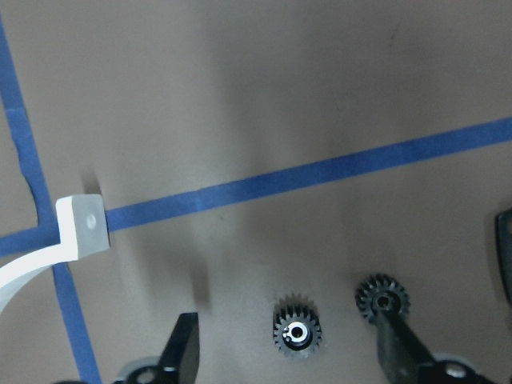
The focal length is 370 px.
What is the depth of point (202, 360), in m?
0.174
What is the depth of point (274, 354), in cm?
17.3
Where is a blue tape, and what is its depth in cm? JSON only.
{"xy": [395, 155], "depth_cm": 16.4}
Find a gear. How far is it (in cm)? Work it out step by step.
Pixel: (379, 294)
Edge pixels: (356, 302), (406, 292)
Apparent span = √((406 - 356)² + (302 - 292)²) = 51 px
True span ≈ 2.3 cm
Depth = focal length × true span / apparent span = 370 × 2.3 / 51 = 16.7 cm
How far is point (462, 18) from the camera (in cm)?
15.8
